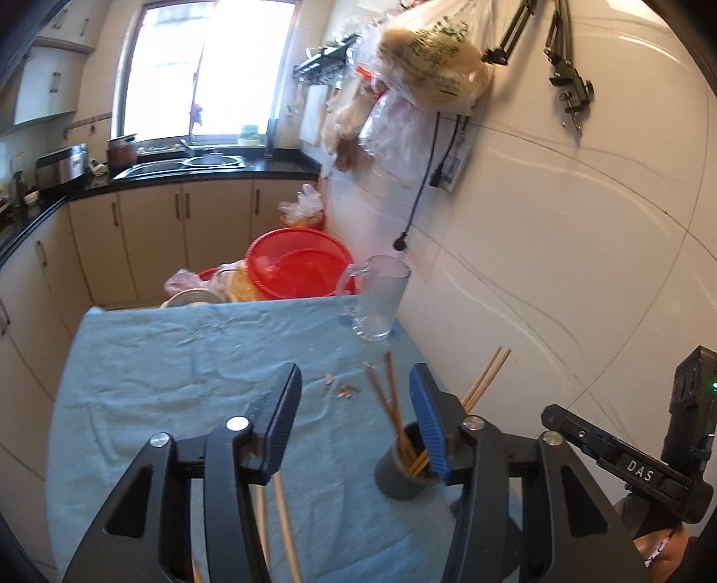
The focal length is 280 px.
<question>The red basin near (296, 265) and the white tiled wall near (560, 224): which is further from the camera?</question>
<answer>red basin</answer>
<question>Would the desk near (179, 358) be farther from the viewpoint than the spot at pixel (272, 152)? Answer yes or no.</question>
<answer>No</answer>
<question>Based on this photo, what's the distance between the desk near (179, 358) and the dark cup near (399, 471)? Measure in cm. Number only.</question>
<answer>37.9</answer>
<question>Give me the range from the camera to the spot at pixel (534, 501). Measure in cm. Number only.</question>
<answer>5.3</answer>
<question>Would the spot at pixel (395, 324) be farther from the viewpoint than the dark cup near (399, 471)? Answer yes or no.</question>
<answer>Yes</answer>
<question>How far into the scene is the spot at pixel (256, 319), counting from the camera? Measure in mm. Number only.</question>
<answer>509</answer>
